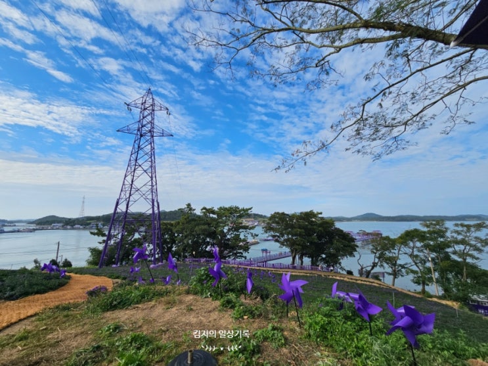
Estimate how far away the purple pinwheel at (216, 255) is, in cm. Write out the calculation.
Edge pixels: (215, 246), (218, 262)
True span ≈ 25.8 cm
Apparent span = √((218 − 215)² + (262 − 246)²) = 16 px
Focal length ≈ 210 px
Distance = focal length × true span ÷ apparent span = 210 × 25.8 ÷ 16 = 338.6 cm
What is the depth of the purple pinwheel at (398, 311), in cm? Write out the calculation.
Edge pixels: (387, 300), (398, 320)
True span ≈ 15.6 cm
Apparent span = √((398 − 387)² + (320 − 300)²) = 23 px
Distance = focal length × true span ÷ apparent span = 210 × 15.6 ÷ 23 = 142.4 cm
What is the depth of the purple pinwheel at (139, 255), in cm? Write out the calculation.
Edge pixels: (144, 245), (134, 263)
True span ≈ 41.3 cm
Apparent span = √((144 − 134)² + (263 − 245)²) = 21 px
Distance = focal length × true span ÷ apparent span = 210 × 41.3 ÷ 21 = 413.0 cm
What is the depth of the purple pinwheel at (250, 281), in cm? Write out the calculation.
Edge pixels: (249, 269), (248, 294)
True span ≈ 33.7 cm
Apparent span = √((249 − 248)² + (294 − 269)²) = 25 px
Distance = focal length × true span ÷ apparent span = 210 × 33.7 ÷ 25 = 283.1 cm
